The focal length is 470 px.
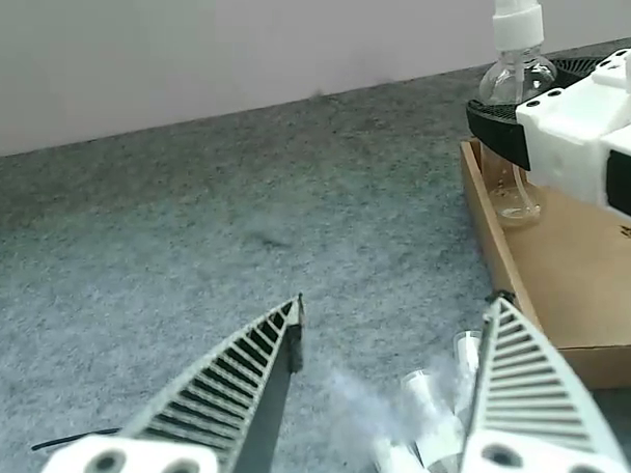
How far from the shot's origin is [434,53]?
0.424 metres

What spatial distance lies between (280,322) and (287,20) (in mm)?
349

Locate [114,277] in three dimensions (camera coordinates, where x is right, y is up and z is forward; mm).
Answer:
(-144, -29, 336)

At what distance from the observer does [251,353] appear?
0.111 meters

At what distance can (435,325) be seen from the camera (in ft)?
0.839

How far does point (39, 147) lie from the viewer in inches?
19.48

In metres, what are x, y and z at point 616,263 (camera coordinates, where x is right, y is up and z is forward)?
(0.165, -0.015, 0.258)

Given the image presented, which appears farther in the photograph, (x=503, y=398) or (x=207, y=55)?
(x=207, y=55)

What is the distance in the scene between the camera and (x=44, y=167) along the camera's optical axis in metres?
0.466

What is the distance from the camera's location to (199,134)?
1.467 feet

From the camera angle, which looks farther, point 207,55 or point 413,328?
point 207,55

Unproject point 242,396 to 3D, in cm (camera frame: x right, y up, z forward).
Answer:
(-1.5, -3.3, 9.7)

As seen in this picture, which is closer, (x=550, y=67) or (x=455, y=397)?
(x=455, y=397)

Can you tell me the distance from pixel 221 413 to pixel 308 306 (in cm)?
19.1

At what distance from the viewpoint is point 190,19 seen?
404mm

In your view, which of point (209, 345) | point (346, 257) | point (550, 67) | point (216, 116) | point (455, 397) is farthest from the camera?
point (216, 116)

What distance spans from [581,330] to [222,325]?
0.197 metres

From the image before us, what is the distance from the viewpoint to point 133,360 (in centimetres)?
28.2

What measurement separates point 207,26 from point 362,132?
0.536ft

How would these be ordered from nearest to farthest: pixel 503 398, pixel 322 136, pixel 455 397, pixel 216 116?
1. pixel 503 398
2. pixel 455 397
3. pixel 322 136
4. pixel 216 116

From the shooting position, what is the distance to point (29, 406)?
275 mm

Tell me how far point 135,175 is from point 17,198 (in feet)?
0.389

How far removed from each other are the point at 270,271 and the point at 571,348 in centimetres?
18.0
